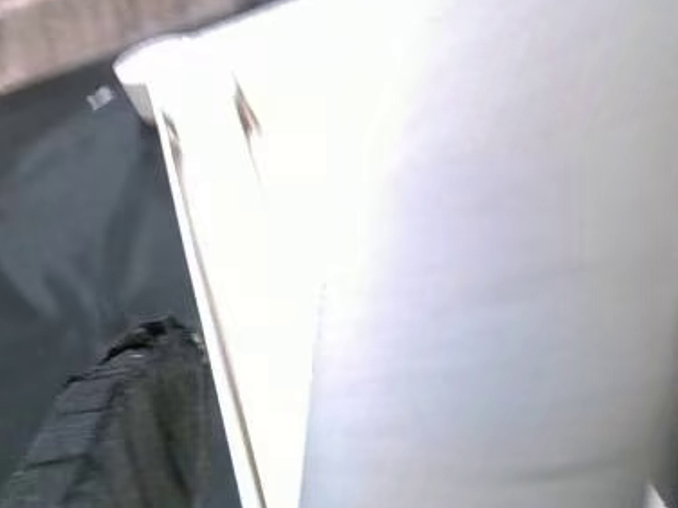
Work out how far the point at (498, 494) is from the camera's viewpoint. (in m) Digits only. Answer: 0.068
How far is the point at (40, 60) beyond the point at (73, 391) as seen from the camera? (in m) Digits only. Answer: 0.797
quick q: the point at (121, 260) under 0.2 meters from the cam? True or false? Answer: false
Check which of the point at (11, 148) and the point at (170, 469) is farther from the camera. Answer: point at (11, 148)
